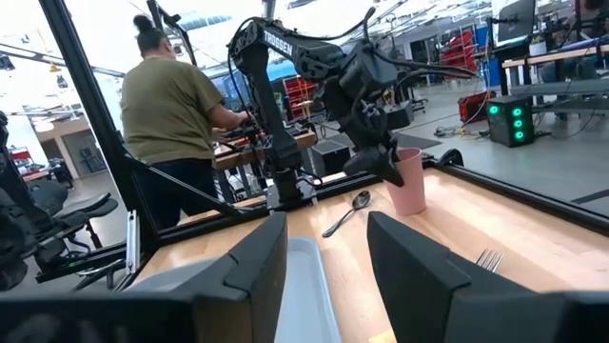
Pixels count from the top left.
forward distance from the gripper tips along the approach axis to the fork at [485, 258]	23.1 cm
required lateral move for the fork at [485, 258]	right
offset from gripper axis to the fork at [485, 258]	right by 22.5 cm, down by 19.1 cm
